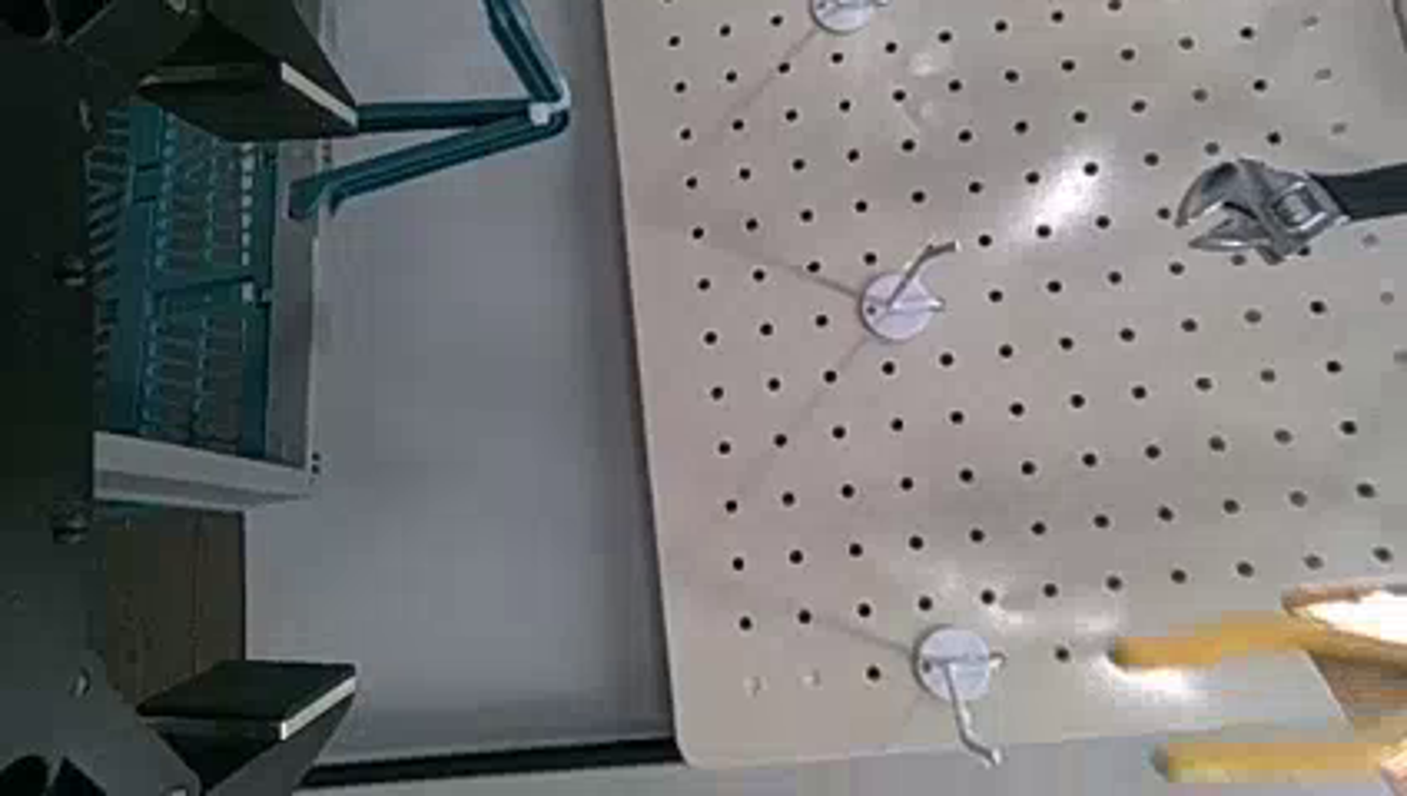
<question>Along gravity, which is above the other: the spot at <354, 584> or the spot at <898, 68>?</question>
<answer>the spot at <898, 68></answer>
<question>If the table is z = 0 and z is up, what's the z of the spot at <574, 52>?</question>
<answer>0.0in</answer>
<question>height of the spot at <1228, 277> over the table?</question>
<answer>1.0in</answer>
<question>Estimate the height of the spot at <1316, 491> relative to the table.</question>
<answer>0.9in</answer>
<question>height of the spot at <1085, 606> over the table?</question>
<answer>1.0in</answer>
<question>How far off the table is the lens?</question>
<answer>15.3in</answer>
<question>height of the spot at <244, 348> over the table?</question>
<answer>5.5in</answer>
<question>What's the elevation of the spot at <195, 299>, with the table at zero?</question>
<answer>5.4in</answer>
